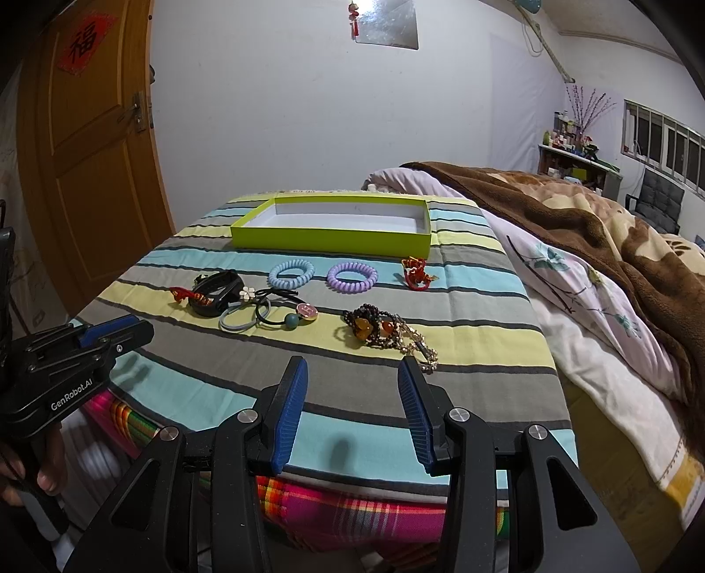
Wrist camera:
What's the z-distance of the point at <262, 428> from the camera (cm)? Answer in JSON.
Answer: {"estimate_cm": 7.3}
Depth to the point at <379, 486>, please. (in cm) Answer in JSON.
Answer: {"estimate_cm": 11.9}
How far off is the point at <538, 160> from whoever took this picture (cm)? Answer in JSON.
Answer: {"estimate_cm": 177.2}
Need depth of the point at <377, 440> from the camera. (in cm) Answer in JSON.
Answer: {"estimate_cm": 15.0}
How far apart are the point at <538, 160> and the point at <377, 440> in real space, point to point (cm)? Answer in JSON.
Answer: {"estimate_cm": 265.8}
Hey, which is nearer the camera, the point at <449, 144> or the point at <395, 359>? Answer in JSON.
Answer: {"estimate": "point at <395, 359>"}
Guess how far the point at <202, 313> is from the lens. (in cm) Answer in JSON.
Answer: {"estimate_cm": 25.1}
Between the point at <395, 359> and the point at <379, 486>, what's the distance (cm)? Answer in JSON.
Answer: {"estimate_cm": 10.3}
